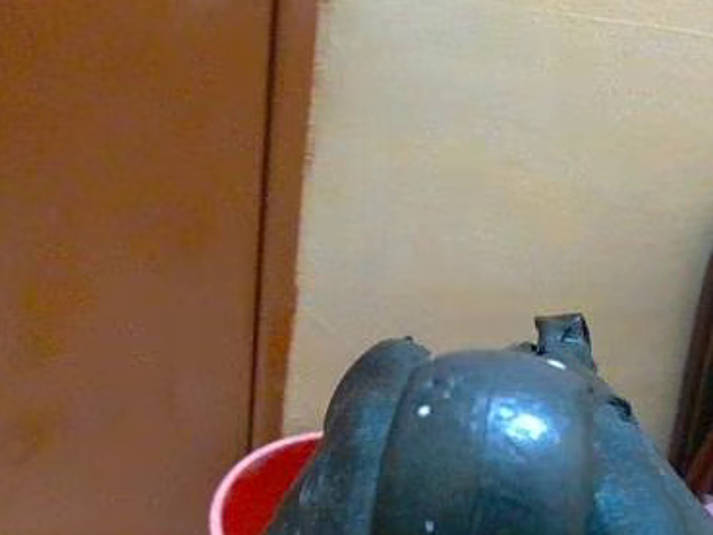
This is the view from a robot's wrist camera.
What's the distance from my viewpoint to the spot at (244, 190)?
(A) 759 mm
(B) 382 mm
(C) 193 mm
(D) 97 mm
A
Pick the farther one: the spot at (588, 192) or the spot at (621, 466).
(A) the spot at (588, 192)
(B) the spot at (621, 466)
A
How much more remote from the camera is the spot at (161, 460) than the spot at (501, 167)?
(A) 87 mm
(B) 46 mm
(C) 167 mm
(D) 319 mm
C
